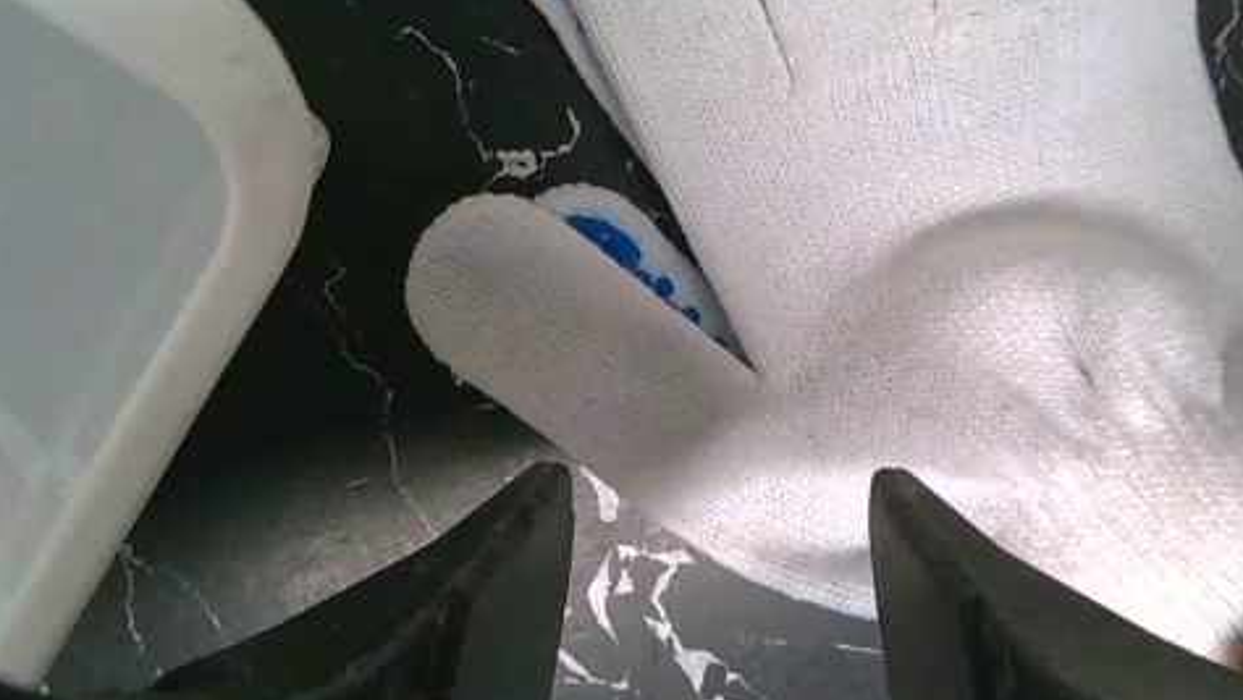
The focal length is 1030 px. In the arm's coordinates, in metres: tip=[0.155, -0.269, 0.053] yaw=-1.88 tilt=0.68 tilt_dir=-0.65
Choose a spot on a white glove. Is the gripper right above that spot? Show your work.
White glove: at (911, 90)
Where the gripper would land: (679, 434)
Error right in the picture ≈ 0.042 m
Error up in the picture ≈ 0.057 m
Picture right, in the arm's axes = (cos(yaw), sin(yaw)) = (cos(-1.88), sin(-1.88)) = (-0.304, -0.953)
Picture up, in the arm's axes = (-sin(yaw), cos(yaw)) = (0.953, -0.304)
Move = error right · picture right + error up · picture up = 0.042 · (-0.304, -0.953) + 0.057 · (0.953, -0.304) = (0.042, -0.057) m
Goal = tip + move = (0.155, -0.269) + (0.042, -0.057) = (0.197, -0.326) m
Length of the move = √(0.042² + (-0.057)²) = 0.071 m
Lined up (within 0.02 m)? 0.071 ≥ 0.02, so no
